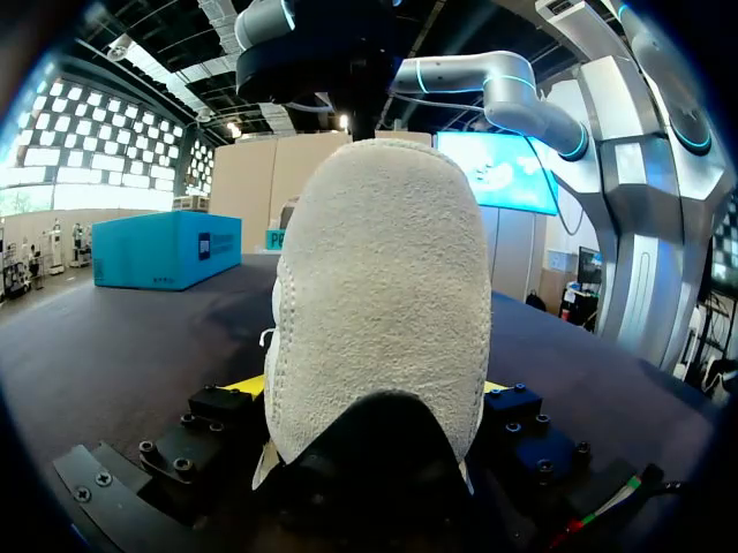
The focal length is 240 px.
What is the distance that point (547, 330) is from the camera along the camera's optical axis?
0.891 feet

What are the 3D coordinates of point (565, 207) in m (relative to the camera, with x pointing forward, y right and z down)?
(2.005, 2.273, -0.853)

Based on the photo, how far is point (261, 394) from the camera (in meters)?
0.07

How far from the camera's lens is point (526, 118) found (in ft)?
1.06

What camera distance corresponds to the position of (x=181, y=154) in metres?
4.36

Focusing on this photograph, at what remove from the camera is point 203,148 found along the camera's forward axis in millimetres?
5030

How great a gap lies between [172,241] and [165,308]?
0.437 ft

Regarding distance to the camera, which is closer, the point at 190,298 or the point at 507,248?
the point at 190,298

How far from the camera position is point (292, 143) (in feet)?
7.08

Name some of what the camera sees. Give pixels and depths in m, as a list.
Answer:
- shoe (375, 278): 0.056 m

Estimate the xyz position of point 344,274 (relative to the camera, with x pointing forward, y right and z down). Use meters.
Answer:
(0.057, -0.005, -0.002)

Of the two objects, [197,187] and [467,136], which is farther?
[197,187]

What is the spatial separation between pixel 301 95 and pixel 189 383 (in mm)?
225

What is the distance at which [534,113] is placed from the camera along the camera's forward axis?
31.0 centimetres

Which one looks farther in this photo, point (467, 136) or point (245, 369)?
point (467, 136)

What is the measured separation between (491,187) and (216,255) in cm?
189.6

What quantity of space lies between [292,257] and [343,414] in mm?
41

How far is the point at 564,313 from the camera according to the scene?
183.0 cm
